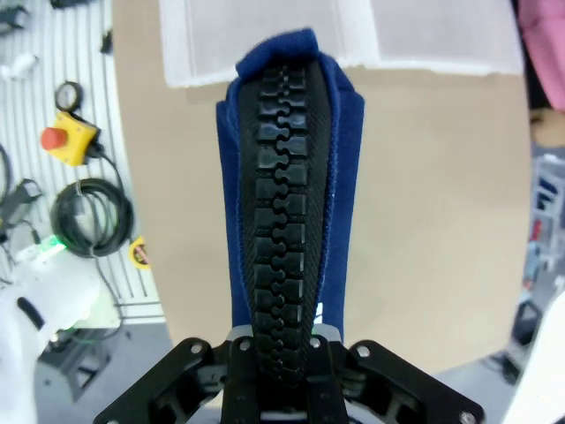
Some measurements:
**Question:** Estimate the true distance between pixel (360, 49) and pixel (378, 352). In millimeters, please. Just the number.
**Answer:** 312

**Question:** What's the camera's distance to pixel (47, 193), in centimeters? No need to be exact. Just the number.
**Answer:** 52

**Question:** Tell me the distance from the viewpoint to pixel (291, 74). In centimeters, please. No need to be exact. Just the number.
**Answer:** 8

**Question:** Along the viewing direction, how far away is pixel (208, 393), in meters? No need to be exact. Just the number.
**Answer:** 0.11

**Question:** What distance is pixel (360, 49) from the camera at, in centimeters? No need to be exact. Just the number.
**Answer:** 31

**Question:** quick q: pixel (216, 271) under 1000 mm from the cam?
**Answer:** yes

